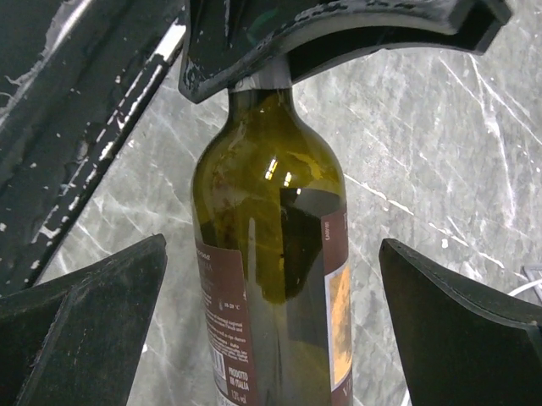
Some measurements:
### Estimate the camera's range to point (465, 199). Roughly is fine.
In this image, the depth of point (465, 199) is roughly 31 centimeters.

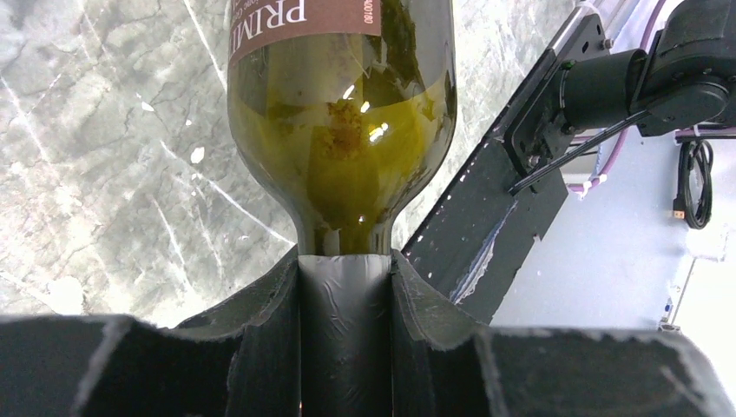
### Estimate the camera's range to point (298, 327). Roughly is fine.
In this image, the depth of point (298, 327) is roughly 12 centimeters.

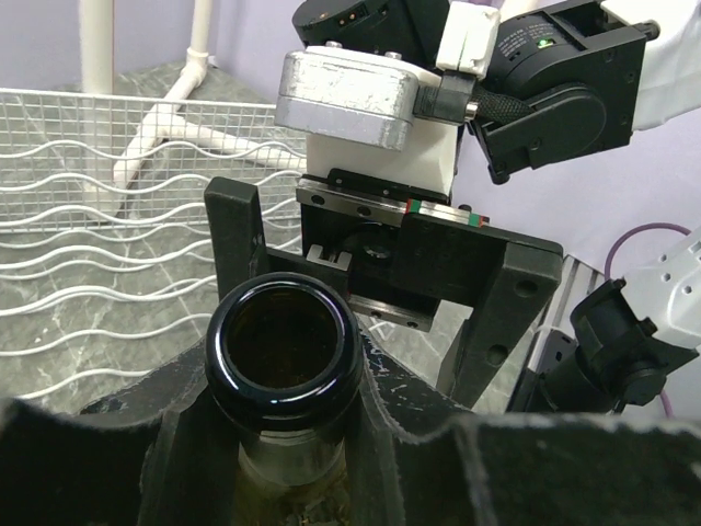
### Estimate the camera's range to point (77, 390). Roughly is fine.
In this image, the depth of point (77, 390) is roughly 35 centimeters.

